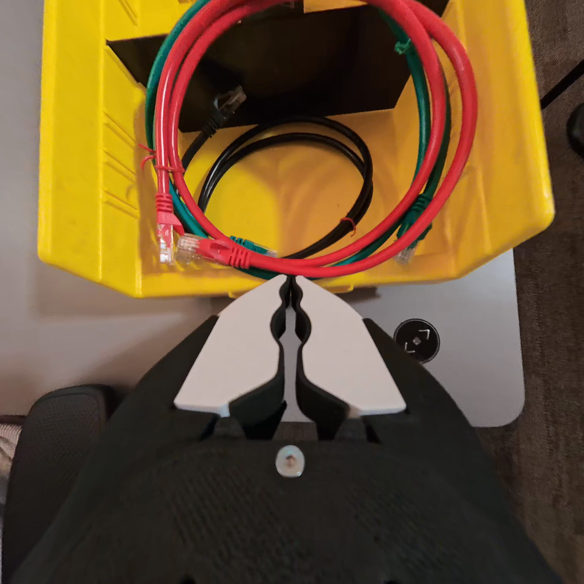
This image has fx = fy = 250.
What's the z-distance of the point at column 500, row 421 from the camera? Estimated at 0.182 m.
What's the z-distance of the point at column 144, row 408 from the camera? Estimated at 0.064 m.
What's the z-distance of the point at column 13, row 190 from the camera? Estimated at 0.228 m.
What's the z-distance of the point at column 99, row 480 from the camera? Estimated at 0.050 m.
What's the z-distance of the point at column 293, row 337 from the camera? Estimated at 0.198 m.
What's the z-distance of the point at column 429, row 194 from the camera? Estimated at 0.124 m.
